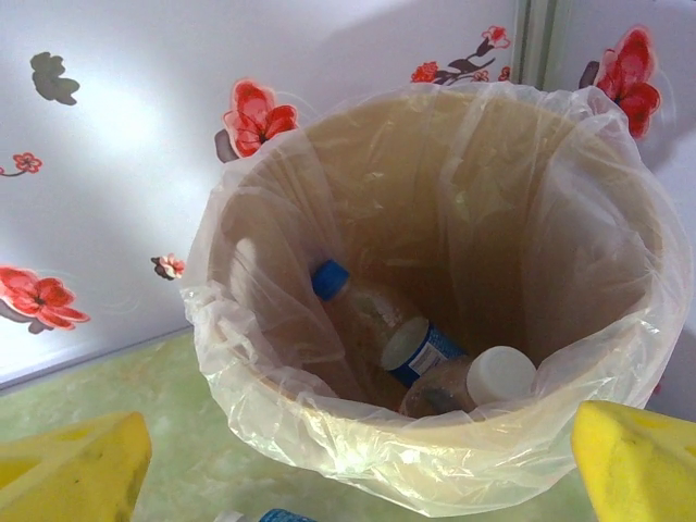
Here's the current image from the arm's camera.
Tell me which way the beige bin @ (504, 201) should move sideways to be centred in the frame.
(A) right
(B) left
-> B
Which direction, right or left, would a robot push the blue-capped bottle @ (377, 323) to get it to the beige bin @ (504, 201)?
(A) right
(B) left
-> A
Which vertical direction in the image is the blue-capped bottle from the beige bin @ (504, 201)? Choose up or down.
(A) down
(B) up
-> A
